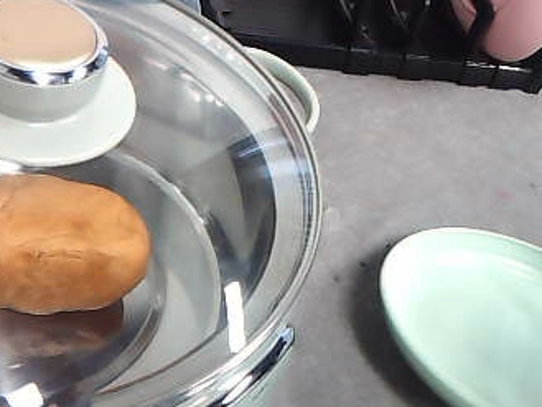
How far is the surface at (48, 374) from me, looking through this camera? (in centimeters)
37.0 centimeters
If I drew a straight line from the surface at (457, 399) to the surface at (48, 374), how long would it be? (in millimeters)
218 millimeters
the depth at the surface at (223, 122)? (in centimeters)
39.1 centimeters
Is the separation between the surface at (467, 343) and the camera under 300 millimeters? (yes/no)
No
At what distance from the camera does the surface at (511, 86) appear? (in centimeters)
68.8 centimeters
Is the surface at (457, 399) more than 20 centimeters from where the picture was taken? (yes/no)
Yes
